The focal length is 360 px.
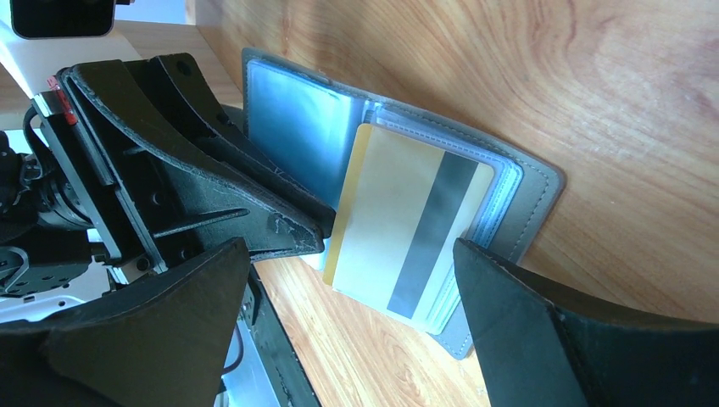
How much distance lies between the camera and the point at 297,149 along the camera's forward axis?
170 millimetres

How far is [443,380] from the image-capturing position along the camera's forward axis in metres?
0.189

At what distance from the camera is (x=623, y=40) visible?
0.322 feet

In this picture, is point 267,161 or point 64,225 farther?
point 64,225

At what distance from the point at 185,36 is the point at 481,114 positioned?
427 mm

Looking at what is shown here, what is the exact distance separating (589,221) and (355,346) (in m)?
0.196

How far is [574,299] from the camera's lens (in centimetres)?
8.1

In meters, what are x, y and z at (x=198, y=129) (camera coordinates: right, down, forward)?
(-0.075, -0.034, 0.173)

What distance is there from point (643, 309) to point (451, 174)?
71 millimetres

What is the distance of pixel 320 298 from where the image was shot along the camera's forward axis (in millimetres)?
300

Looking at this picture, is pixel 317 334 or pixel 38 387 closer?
pixel 38 387

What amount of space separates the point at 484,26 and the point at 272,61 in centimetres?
8.9

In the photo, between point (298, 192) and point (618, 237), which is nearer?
point (618, 237)

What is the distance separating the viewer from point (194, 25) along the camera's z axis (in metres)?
0.469

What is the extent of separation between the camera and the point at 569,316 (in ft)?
0.228

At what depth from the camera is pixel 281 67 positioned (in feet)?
0.522

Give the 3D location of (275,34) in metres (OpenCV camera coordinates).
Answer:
(-0.061, -0.128, 0.278)

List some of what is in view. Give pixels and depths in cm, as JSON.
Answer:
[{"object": "tan credit card", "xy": [398, 229], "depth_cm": 15.5}, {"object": "grey card holder", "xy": [526, 199], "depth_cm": 12.7}]
